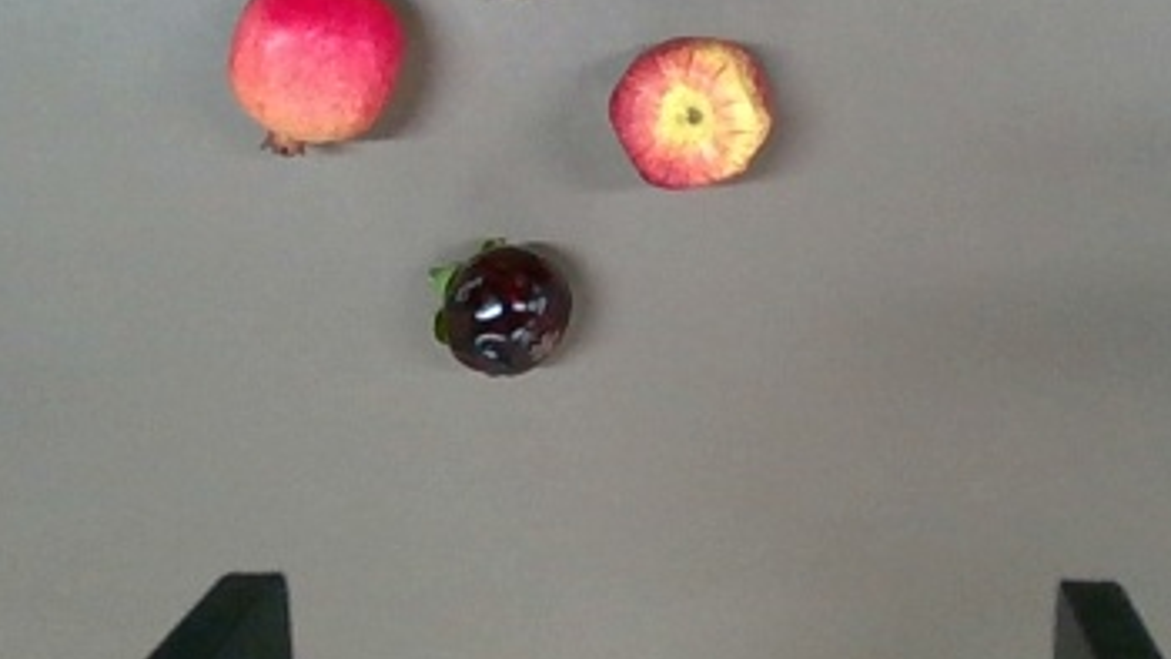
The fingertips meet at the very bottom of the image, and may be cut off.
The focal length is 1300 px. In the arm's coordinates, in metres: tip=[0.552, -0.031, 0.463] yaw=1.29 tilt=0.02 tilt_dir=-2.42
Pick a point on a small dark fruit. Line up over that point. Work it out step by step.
Small dark fruit: at (500, 302)
Going straight down, the gripper lands at: (746, 208)
Error right in the image ≈ -0.112 m
Error up in the image ≈ -0.037 m
Image right, in the arm's axes = (cos(yaw), sin(yaw)) = (cos(1.29), sin(1.29)) = (0.277, 0.961)
Image up, in the arm's axes = (-sin(yaw), cos(yaw)) = (-0.961, 0.277)
Move = error right * image right + error up * image up = -0.112 * (0.277, 0.961) + (-0.037) * (-0.961, 0.277) = (0.005, -0.118) m
Target = tip + move = (0.552, -0.031) + (0.005, -0.118) = (0.557, -0.149) m
Distance to move = sqrt(0.005^2 + (-0.118)^2) = 0.118 m
Lined up already (within 0.02 m)? 0.118 >= 0.02, so no
